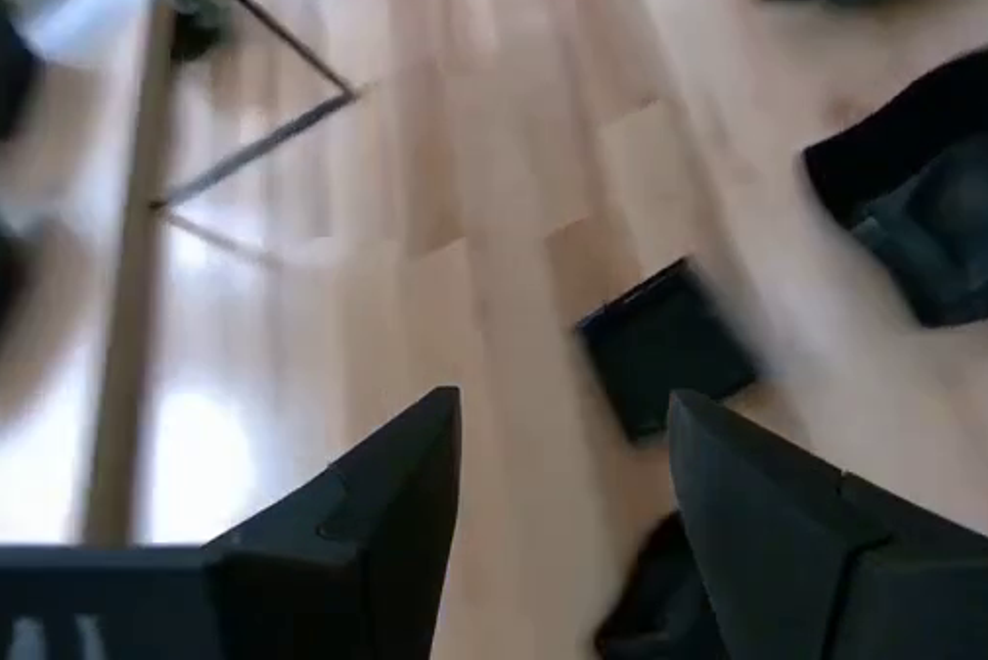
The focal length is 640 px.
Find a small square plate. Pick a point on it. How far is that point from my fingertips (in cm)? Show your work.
Where the fingertips would meet: pixel (575, 424), depth ≈ 11.0 cm
Small square plate: pixel (664, 347), depth ≈ 28.5 cm
Forward = object depth - fingertip depth = 28.5 - 11.0 = 17.5 cm
Right of the fingertips ≈ 5.6 cm
Down from the fingertips ≈ -0.4 cm
Distance = √(forward² + right² + down²) = √(17.5² + 5.6² + (-0.4)²) = 18.4 cm
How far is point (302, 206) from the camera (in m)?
0.442
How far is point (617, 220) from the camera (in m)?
0.325
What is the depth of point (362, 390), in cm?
36.2
